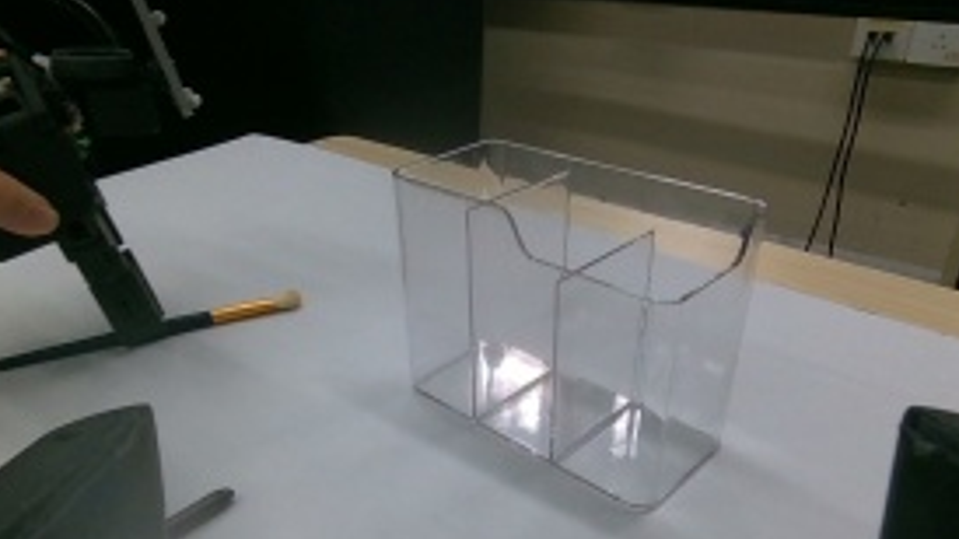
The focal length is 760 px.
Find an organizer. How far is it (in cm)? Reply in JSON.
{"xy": [589, 393], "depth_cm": 26.5}
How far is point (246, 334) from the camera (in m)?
0.399
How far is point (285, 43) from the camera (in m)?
1.064
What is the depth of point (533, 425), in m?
0.295
